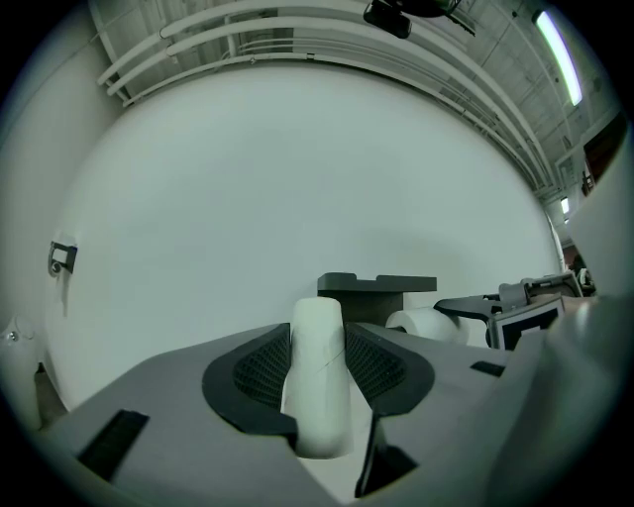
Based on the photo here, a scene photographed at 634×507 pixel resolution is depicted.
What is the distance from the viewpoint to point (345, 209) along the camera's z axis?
29.5cm

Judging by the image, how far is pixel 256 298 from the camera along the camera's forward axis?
240mm

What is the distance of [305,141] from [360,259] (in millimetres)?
332

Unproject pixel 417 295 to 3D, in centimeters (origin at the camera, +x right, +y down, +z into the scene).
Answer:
(20.7, 9.0, 26.7)

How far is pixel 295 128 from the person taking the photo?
1.157ft

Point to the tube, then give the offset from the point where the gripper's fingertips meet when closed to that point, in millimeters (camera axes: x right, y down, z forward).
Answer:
[319,380], offset (-6, 30, -31)

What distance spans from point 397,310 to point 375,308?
0.048 meters

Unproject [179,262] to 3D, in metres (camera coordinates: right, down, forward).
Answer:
(-0.276, 0.022, 0.239)

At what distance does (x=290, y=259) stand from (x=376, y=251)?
165 millimetres

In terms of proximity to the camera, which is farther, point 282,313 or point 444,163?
point 444,163

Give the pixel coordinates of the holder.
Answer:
(376,291)

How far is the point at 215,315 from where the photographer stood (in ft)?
0.738

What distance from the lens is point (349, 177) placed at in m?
0.317

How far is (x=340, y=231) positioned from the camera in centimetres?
28.3

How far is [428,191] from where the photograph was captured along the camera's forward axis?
1.105ft

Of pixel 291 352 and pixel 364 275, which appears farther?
pixel 364 275

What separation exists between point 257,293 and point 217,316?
87 millimetres

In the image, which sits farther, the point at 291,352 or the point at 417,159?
the point at 417,159

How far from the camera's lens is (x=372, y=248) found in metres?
0.281
